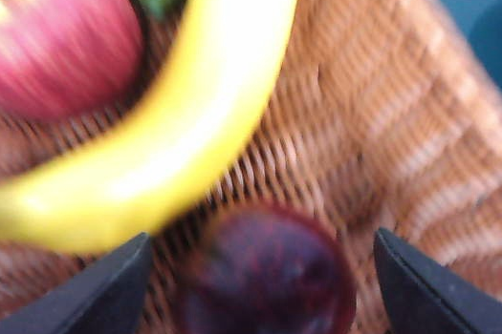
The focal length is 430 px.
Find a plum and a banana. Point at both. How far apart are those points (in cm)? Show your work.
Plum: at (264, 300), depth ≈ 12.3 cm
Banana: at (121, 185), depth ≈ 14.4 cm
Gap in the image plane ≈ 5.6 cm
Depth gap = 14.4 - 12.3 = 2.1 cm
Straight-line distance = √(gap in the image plane² + depth gap²) = √(5.6² + 2.1²) = 6.0 cm
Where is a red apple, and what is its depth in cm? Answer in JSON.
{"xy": [48, 38], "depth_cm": 14.6}
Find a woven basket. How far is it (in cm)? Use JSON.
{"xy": [387, 131], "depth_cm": 17.7}
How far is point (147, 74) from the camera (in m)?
0.199
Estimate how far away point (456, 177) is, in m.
0.155
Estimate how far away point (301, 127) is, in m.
0.201
